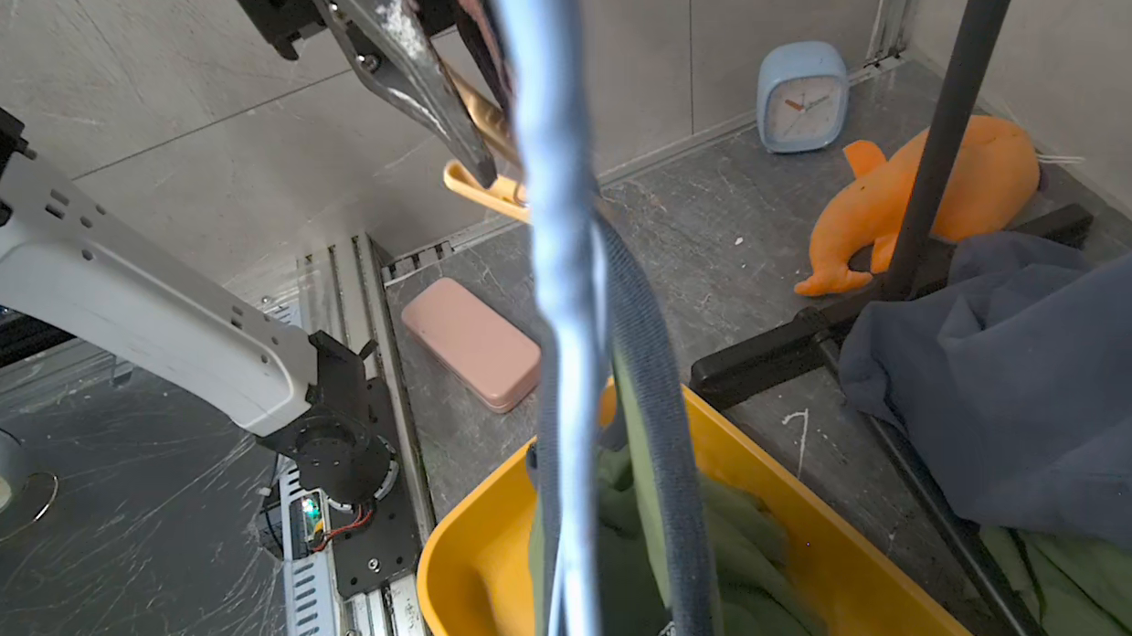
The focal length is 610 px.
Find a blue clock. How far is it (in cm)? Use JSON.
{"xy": [803, 76], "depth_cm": 63.9}
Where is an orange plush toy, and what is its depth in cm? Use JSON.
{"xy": [992, 185], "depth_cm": 53.5}
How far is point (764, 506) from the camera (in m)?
0.46
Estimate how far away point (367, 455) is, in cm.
51.1
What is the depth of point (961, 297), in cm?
44.6
